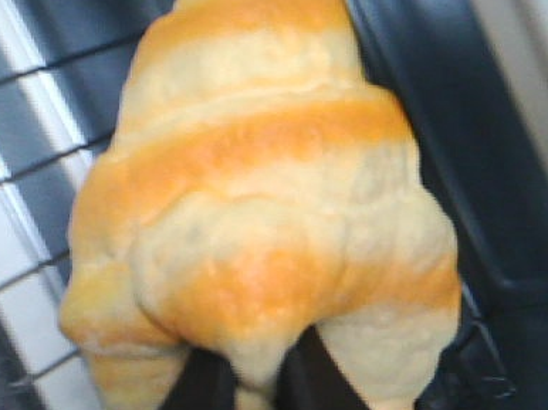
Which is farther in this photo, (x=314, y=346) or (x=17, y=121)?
(x=17, y=121)

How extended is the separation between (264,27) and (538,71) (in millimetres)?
51

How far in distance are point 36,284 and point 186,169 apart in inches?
5.22

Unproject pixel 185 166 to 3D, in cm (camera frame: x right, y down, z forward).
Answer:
(-1.4, -0.6, 10.9)

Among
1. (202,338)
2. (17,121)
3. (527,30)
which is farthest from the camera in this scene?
(17,121)

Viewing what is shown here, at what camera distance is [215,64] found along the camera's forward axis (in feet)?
0.376

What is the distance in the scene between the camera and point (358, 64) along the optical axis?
0.128m

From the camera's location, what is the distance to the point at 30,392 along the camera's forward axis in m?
0.230

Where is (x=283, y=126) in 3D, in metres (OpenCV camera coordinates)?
(0.001, -0.012, 0.111)

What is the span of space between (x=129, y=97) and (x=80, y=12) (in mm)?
132

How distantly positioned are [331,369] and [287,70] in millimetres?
50

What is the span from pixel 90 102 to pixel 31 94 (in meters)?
0.019

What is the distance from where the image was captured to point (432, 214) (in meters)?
0.123

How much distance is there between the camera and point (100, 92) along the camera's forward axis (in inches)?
9.27

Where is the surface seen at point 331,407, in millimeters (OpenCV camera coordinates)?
(7, 25, 86)

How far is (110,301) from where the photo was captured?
0.358ft

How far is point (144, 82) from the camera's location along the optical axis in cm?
12.0

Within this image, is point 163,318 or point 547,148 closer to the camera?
point 163,318

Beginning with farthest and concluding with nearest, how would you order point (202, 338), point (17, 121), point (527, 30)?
point (17, 121) > point (527, 30) > point (202, 338)

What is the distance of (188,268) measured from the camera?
101 mm

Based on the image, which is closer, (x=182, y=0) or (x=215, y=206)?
(x=215, y=206)

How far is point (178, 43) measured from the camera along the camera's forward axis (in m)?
0.118

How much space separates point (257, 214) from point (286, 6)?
0.039 meters
